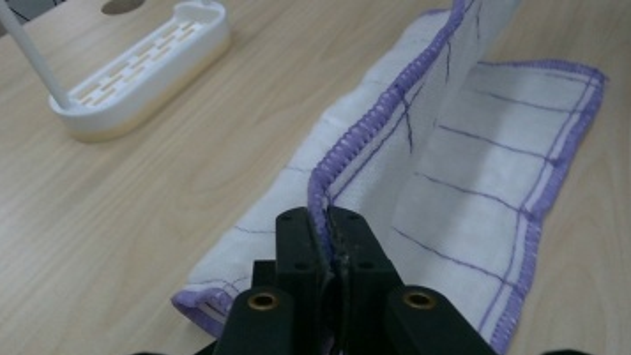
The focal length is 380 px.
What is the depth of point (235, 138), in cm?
25.7
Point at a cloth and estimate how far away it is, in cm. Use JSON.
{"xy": [435, 152], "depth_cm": 22.5}
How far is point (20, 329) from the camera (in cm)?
18.5
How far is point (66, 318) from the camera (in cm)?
18.7
